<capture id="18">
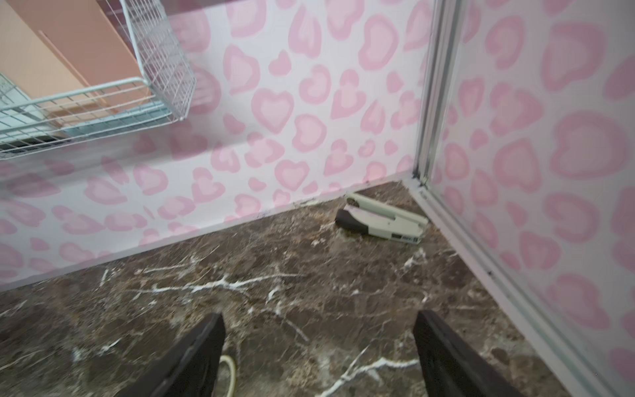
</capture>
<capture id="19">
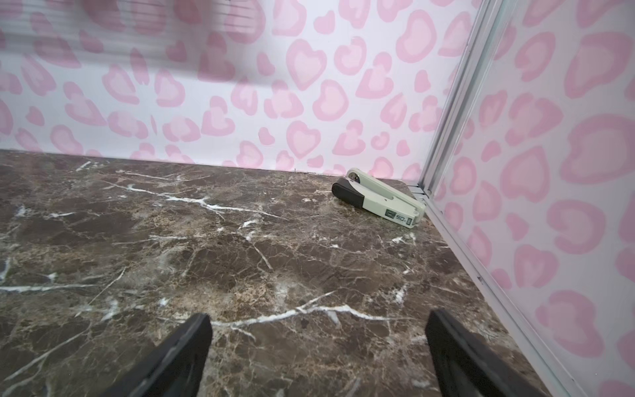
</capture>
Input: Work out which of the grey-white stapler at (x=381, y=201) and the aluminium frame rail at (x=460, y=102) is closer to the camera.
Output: grey-white stapler
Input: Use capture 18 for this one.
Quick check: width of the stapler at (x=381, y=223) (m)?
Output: 0.057
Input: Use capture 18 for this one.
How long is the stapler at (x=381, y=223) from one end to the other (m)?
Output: 0.143
